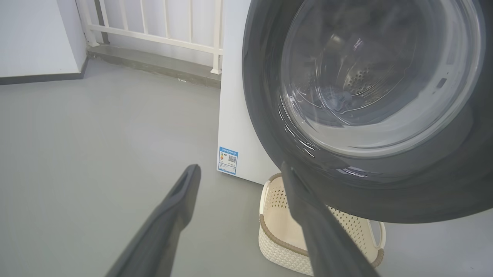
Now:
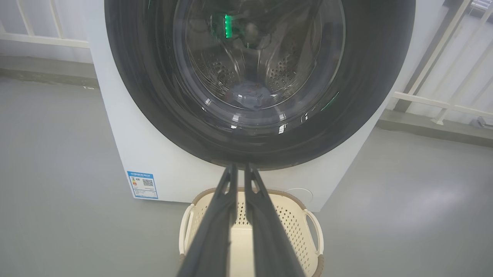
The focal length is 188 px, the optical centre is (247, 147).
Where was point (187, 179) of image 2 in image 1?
[264, 162]
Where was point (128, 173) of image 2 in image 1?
[220, 148]
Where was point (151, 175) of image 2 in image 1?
[236, 153]
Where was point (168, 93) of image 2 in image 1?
[273, 89]
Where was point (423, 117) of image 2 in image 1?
out of view
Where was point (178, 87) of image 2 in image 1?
[281, 85]
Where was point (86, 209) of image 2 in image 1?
[181, 171]
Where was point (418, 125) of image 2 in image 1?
out of view
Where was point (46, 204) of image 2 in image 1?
[153, 162]
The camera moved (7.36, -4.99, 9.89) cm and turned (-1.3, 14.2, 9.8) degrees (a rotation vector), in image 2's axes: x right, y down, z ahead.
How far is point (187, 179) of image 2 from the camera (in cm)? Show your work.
Match in image 1: (264, 162)
Lens distortion: small
Corrected for the turn = (264, 162) rotated by (1.3, -14.2, -9.8) degrees = (219, 159)
Shift in x = 219 − 187 = 32 px
Pixels from centre = 219 − 247 = -28 px
Depth = (focal length × move right − pixels from centre × move ahead) / shift = (188 × 7.36 − (-28) × 9.89) / 32 = (1383.68 − (-276.92)) / 32 = 1660.6 / 32 = 51.9 cm
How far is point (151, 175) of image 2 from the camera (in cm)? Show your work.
Match in image 1: (236, 153)
Lens distortion: small
Corrected for the turn = (236, 153) rotated by (1.3, -14.2, -9.8) degrees = (189, 155)
Shift in x = 189 − 151 = 38 px
Pixels from centre = 189 − 247 = -58 px
Depth = (focal length × move right − pixels from centre × move ahead) / shift = (188 × 7.36 − (-58) × 9.89) / 38 = (1383.68 − (-573.62)) / 38 = 1957.3 / 38 = 51.5 cm
